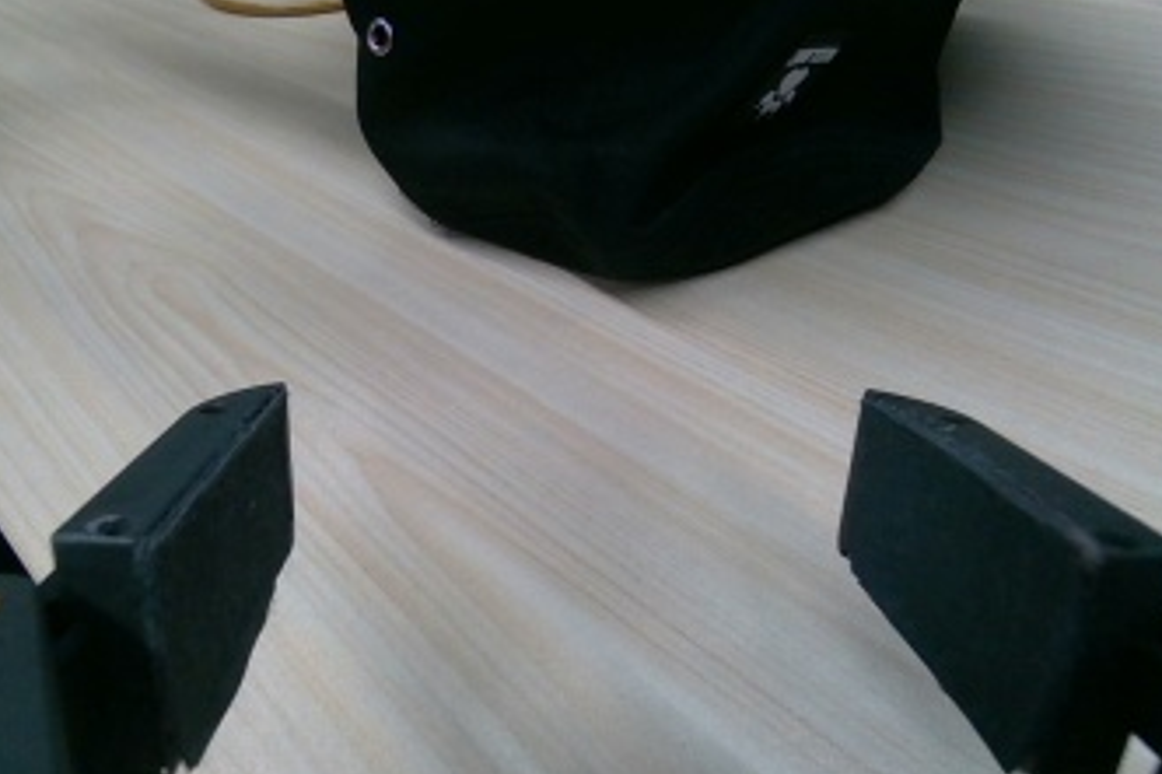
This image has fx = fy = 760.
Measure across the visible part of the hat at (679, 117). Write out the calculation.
Actual size ≈ 18.3 cm
Opposite edges: (358, 117), (939, 117)
Size in pixels = 939 − 358 = 581 px
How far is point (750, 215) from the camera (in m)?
0.208
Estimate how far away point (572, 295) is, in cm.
21.0
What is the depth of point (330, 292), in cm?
22.3
